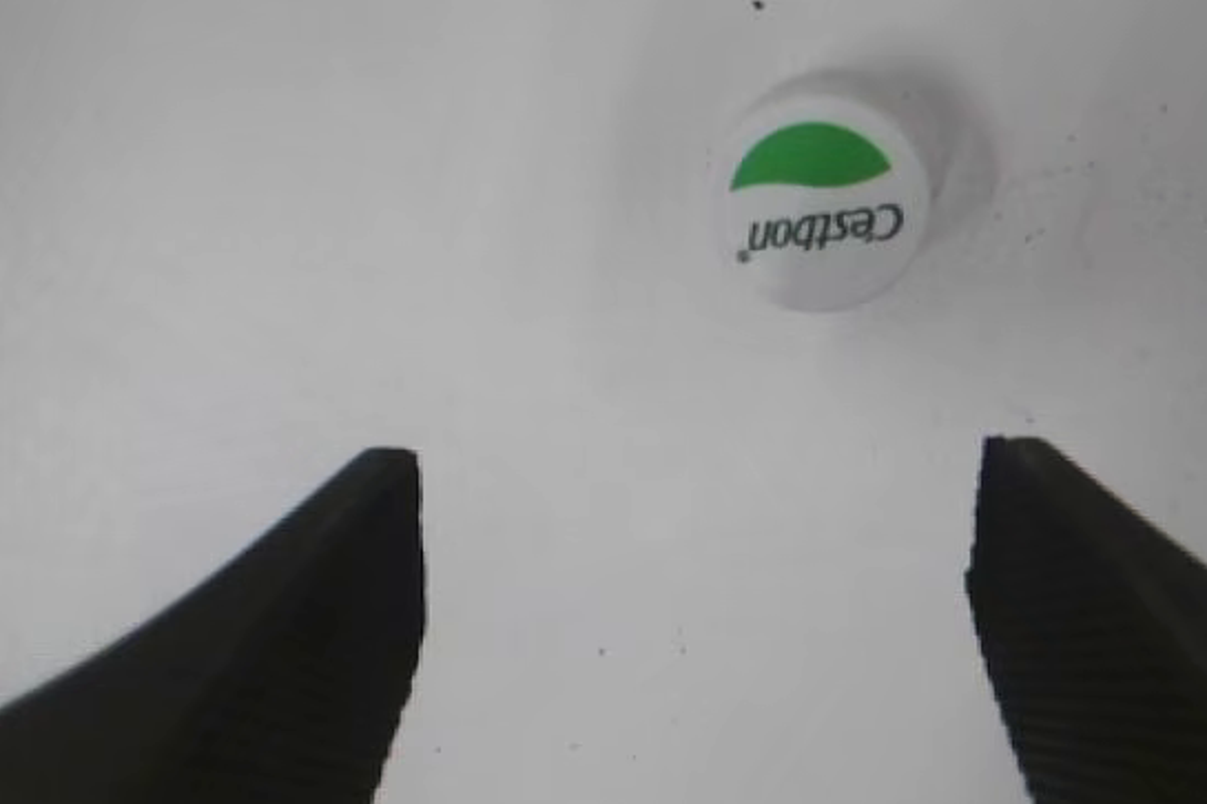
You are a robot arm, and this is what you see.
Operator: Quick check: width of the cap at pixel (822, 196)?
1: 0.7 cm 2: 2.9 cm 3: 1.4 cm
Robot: 2
